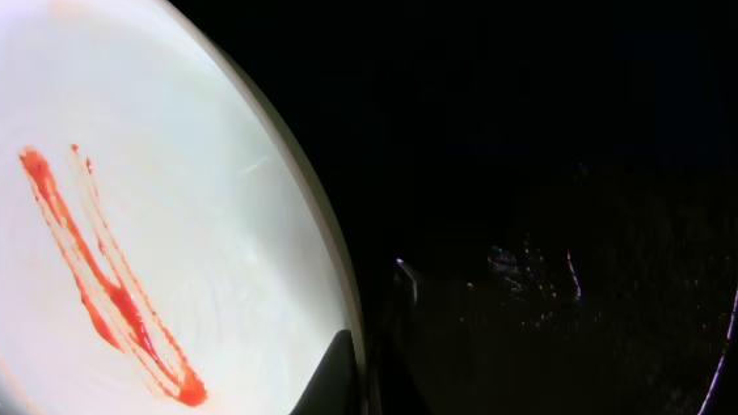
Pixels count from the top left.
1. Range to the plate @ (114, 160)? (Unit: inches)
4.5
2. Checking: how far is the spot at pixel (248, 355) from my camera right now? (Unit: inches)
4.9
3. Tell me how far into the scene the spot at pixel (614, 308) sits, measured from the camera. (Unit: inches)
4.8
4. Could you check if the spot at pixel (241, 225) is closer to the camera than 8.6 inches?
yes
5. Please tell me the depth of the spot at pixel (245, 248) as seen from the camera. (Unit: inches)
4.6
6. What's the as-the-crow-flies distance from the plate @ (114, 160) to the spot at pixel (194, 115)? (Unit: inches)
1.1
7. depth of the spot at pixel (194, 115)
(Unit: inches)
4.3
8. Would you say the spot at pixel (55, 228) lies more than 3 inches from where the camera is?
yes
